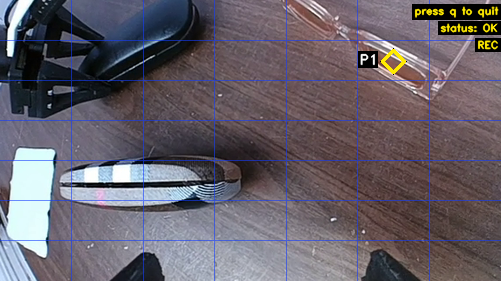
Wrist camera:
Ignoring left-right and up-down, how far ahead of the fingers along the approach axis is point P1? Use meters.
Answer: 0.103
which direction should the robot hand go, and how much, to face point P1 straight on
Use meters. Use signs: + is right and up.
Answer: [0.081, 0.048]
